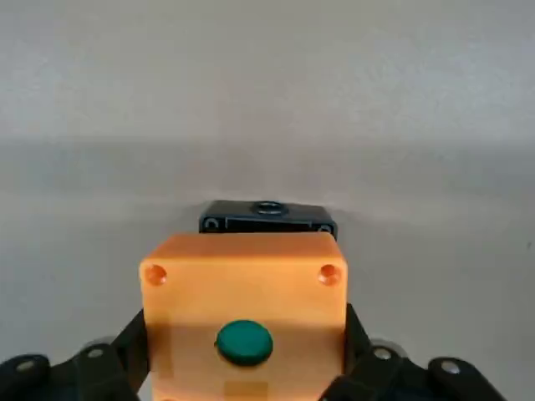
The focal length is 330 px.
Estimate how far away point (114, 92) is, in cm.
17.8
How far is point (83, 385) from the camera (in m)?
0.080
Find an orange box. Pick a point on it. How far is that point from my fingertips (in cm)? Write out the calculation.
Where the fingertips would meet: pixel (251, 310), depth ~ 15.6 cm
Orange box: pixel (282, 281), depth ~ 11.7 cm
Ahead = object depth - fingertip depth = 11.7 - 15.6 = -3.9 cm
Right of the fingertips ~ 1.3 cm
Down from the fingertips ~ -2.3 cm
Straight-line distance = sqrt(ahead**2 + right**2 + down**2) = sqrt((-3.9)**2 + 1.3**2 + (-2.3)**2) = 4.7 cm
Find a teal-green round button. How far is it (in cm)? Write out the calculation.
Location: (244, 342)
Edges: (216, 342), (272, 342)
Size in pixels = 272 - 216 = 56 px
Real size ~ 2.1 cm
Depth = focal length * real size / size in pixels = 330 * 2.1 / 56 = 12.4 cm
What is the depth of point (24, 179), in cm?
19.0
